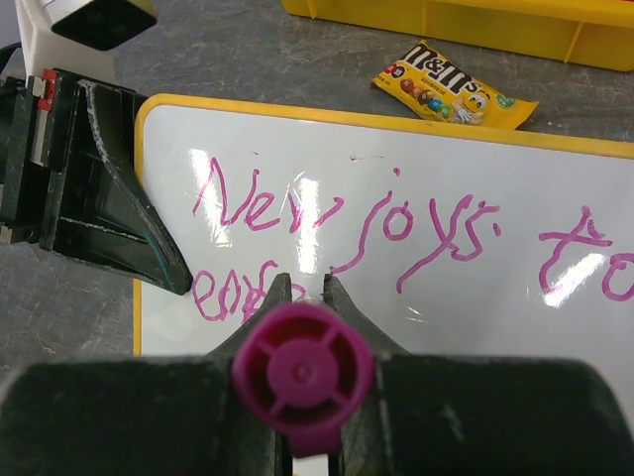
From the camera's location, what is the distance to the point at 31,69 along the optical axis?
190 millimetres

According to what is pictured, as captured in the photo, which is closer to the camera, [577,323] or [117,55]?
[577,323]

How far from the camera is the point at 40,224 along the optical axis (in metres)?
0.216

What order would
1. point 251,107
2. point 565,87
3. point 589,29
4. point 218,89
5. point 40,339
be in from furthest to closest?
point 218,89
point 40,339
point 565,87
point 589,29
point 251,107

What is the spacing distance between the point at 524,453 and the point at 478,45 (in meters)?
0.395

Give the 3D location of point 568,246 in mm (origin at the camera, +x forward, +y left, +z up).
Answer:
(152, -100, -3)

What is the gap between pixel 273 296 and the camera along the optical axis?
0.119m

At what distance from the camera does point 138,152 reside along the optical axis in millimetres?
223

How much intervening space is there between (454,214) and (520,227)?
26 millimetres

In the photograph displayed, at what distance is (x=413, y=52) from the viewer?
344mm

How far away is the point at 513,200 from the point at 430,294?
2.08 inches

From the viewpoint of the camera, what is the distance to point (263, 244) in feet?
0.674

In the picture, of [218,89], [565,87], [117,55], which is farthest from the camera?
[117,55]

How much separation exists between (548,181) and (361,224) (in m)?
0.079

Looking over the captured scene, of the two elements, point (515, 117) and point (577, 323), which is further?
point (515, 117)

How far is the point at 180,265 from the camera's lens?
0.730 feet

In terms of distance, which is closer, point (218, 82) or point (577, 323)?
point (577, 323)

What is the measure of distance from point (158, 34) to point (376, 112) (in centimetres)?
32.7

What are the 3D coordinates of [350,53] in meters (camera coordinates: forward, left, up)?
(0.393, -0.036, 0.189)

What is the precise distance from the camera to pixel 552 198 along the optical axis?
152 millimetres

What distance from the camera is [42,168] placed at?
0.207 m

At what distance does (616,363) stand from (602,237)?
1.93 inches

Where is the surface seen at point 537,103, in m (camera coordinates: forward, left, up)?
(0.299, -0.173, 0.105)
